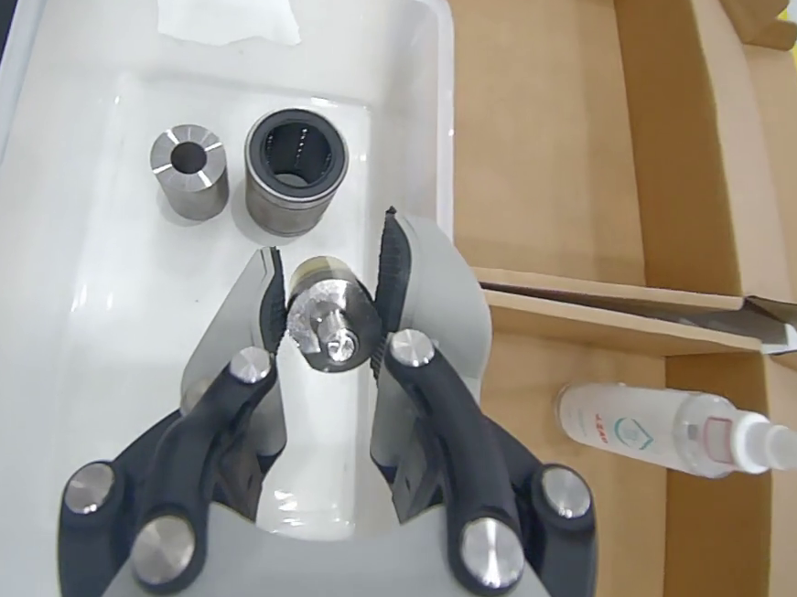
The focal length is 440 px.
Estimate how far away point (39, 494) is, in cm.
22.4
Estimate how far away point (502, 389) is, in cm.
27.9
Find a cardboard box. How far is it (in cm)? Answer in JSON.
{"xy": [703, 570], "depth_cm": 25.3}
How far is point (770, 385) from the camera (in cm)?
24.4
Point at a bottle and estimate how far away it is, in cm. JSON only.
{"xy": [655, 434], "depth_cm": 20.9}
